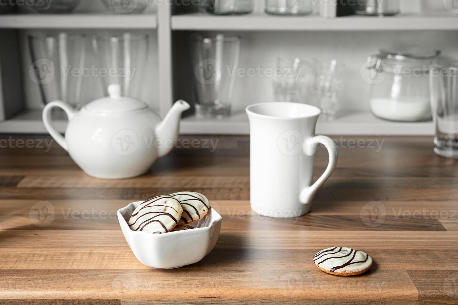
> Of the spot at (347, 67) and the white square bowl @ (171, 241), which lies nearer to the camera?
The white square bowl @ (171, 241)
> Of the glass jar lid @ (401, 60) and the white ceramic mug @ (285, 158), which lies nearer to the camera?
The white ceramic mug
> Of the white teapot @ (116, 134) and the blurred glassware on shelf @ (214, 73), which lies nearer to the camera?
The white teapot
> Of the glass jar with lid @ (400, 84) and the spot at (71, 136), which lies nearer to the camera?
The spot at (71, 136)
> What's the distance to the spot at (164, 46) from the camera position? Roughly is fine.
4 ft
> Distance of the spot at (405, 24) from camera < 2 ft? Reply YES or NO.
NO
